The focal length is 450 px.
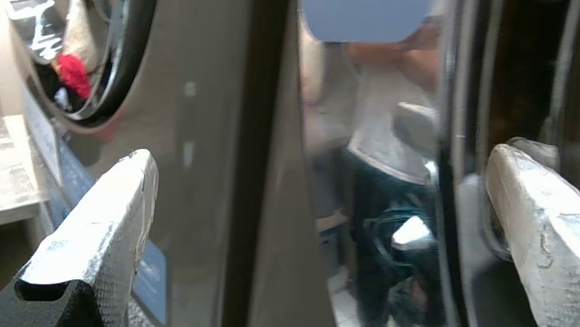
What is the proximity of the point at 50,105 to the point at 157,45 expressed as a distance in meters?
0.305

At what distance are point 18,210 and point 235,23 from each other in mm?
926

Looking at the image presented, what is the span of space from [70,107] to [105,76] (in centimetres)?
14.4

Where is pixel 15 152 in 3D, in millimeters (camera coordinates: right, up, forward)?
(-730, 30, 1184)

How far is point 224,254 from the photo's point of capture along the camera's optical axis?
1.187 feet

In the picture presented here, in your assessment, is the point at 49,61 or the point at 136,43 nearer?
the point at 136,43

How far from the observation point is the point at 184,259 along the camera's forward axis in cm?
37.5

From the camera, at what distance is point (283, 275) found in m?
0.261

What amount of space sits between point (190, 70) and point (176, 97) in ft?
0.081

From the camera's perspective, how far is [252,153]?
0.328m

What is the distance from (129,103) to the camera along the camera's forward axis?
37.1 cm

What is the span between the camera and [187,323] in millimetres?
411

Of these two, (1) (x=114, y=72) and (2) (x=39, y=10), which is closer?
(1) (x=114, y=72)

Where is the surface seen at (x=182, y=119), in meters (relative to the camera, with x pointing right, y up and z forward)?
(-0.078, 0.032, 0.328)

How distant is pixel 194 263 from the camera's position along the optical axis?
14.71 inches

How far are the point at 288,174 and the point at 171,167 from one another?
0.144 metres

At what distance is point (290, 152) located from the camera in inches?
9.01

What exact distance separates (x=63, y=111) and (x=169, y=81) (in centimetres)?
26.2

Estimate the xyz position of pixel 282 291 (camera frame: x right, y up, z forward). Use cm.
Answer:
(-0.4, -7.6, 26.4)

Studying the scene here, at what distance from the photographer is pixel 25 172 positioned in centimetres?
109.9
